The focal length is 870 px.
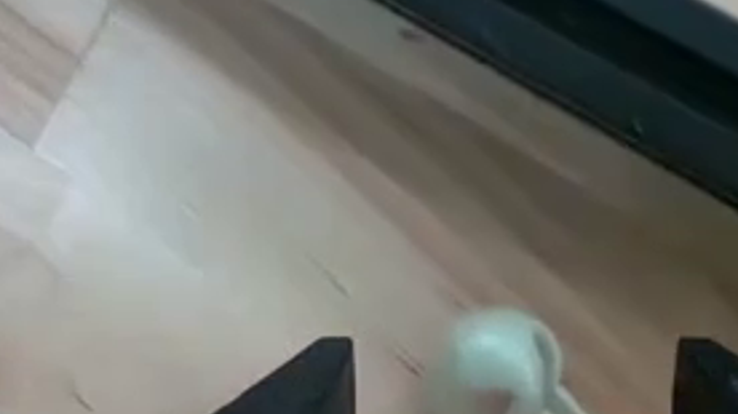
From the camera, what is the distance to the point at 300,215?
0.14m

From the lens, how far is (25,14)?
6.43 inches

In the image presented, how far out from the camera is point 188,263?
5.93 inches

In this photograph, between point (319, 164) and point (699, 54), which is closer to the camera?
point (699, 54)

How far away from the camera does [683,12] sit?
11.0 centimetres

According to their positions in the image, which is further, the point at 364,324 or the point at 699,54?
the point at 364,324

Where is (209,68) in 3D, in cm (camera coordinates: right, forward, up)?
(-2.6, 15.1, 2.3)

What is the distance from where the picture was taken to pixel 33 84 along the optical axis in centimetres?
16.2

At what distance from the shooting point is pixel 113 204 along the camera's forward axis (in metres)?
0.16

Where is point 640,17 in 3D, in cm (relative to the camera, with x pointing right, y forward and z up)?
(3.5, 11.2, 2.5)

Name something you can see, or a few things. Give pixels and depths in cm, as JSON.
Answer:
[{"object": "pale grey-beige trinket", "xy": [509, 407], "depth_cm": 12.4}, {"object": "dark rail", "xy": [723, 33], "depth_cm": 10.8}]

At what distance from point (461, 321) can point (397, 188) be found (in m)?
0.02

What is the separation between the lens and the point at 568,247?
0.430 feet

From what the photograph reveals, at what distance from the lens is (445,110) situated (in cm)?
13.8

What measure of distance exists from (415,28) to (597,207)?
4.1 centimetres

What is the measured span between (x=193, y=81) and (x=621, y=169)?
73 mm

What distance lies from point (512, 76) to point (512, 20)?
0.02 meters

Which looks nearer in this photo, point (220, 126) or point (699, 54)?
point (699, 54)
